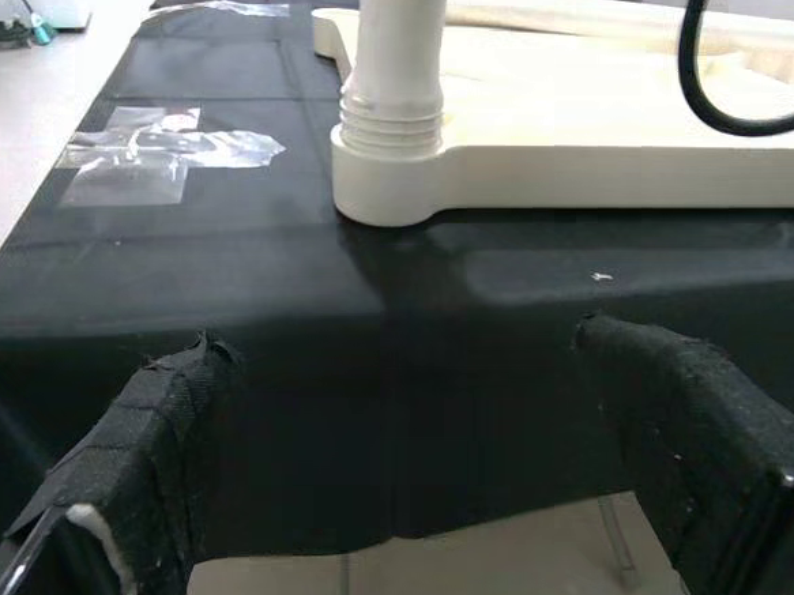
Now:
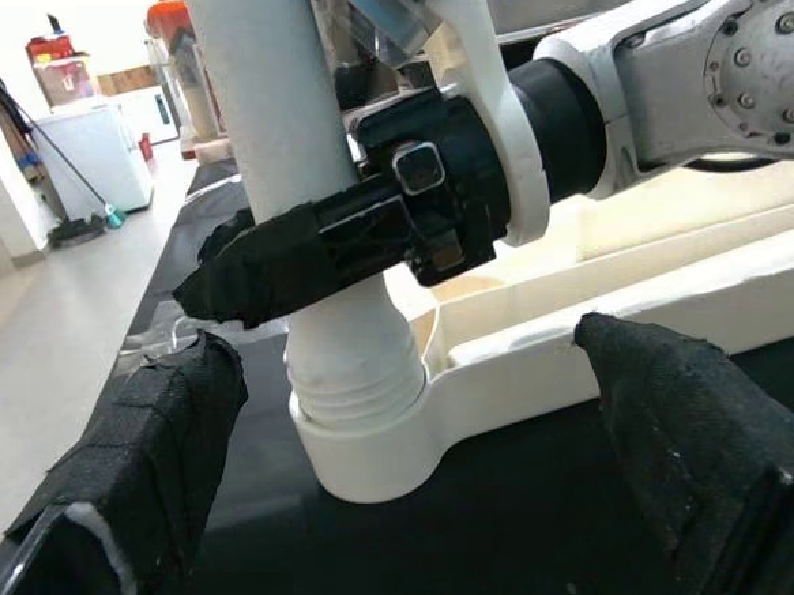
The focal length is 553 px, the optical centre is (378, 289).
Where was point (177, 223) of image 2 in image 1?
[139, 34]
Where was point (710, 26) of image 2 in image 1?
out of view
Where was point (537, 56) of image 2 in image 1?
out of view
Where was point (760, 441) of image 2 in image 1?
on the gripper
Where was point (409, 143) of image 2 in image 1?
out of view
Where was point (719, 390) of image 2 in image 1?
on the gripper
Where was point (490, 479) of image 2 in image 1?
[472, 345]
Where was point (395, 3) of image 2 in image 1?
out of view
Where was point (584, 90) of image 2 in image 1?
out of view
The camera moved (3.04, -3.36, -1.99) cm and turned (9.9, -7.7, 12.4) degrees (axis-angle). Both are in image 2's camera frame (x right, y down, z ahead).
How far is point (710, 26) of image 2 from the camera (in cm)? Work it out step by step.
Same point in image 1: out of view, so can't triangulate
Depth ≈ 14.9 cm
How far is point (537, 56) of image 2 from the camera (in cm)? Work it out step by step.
Same point in image 1: out of view, so can't triangulate
Depth ≈ 18.4 cm
